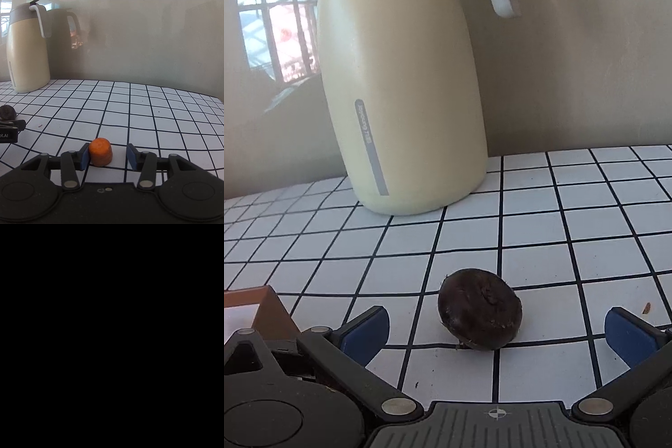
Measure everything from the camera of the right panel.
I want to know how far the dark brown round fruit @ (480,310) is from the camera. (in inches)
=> It's about 5.9 in away.
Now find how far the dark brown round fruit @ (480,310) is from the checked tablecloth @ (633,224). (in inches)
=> It comes to 5.6 in.
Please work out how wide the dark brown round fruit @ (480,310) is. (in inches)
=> About 1.7 in, judging by the image.
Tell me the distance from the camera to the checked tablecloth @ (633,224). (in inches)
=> Maybe 9.2 in.
